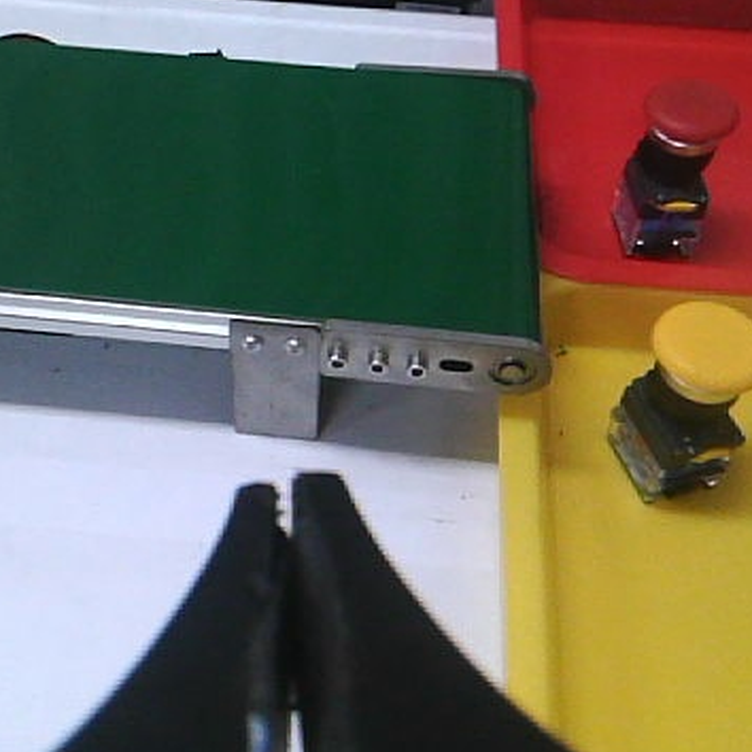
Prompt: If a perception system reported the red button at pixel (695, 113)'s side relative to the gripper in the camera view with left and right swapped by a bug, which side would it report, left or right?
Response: Left.

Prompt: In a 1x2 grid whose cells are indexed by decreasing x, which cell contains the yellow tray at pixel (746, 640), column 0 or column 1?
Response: Column 0.

